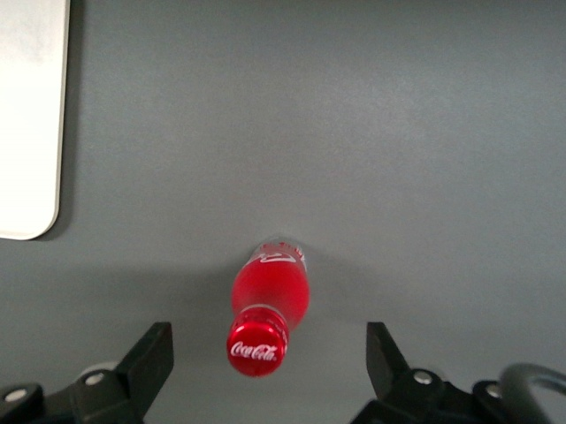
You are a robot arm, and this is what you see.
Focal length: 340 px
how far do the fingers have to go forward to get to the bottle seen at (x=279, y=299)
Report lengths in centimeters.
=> That'd be 3.9 centimeters.
